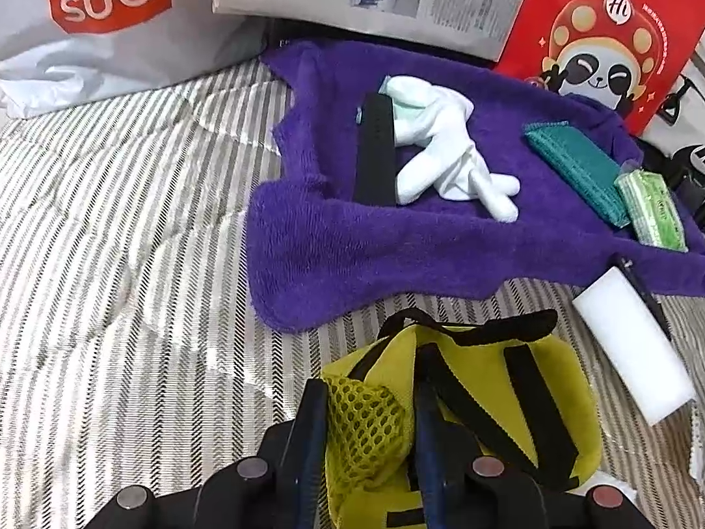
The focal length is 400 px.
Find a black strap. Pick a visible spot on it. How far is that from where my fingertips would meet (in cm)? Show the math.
Where the fingertips would meet: at (366, 393), depth ~ 13.1 cm
Black strap: at (374, 149), depth ~ 21.8 cm
Ahead = object depth - fingertip depth = 21.8 - 13.1 = 8.7 cm
Right of the fingertips ~ 0.4 cm
Down from the fingertips ~ -11.4 cm
Straight-line distance = sqrt(ahead**2 + right**2 + down**2) = sqrt(8.7**2 + 0.4**2 + (-11.4)**2) = 14.3 cm
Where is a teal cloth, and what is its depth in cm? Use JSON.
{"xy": [568, 163], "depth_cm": 27.8}
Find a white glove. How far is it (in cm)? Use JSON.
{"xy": [452, 157], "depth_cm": 21.9}
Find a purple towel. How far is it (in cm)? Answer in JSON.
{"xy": [438, 235], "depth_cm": 17.5}
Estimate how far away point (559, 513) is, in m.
0.066
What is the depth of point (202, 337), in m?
0.157
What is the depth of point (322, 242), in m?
0.163
